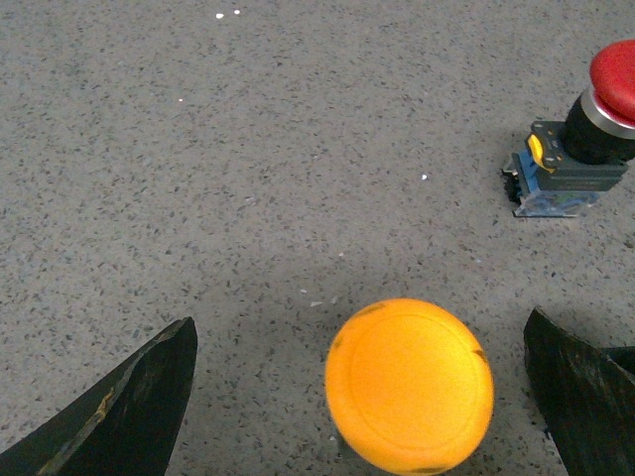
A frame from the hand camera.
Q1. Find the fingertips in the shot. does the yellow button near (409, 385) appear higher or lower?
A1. The yellow button near (409, 385) is lower in the shot.

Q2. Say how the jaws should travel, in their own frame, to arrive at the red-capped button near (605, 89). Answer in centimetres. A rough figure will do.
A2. It's 9 centimetres right, 5 centimetres up and 6 centimetres forward in the gripper's frame.

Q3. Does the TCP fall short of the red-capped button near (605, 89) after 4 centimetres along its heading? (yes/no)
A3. Yes

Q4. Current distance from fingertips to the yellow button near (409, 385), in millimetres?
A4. Something like 24 millimetres.

